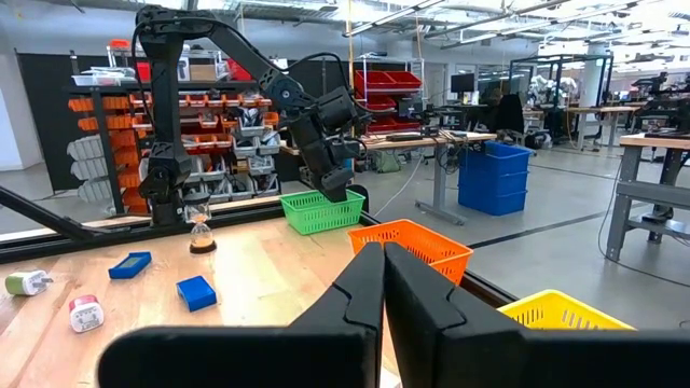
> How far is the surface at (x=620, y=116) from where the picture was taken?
4.66 m
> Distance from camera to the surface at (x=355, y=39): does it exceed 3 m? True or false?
true
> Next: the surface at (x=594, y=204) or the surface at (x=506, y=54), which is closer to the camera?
the surface at (x=594, y=204)
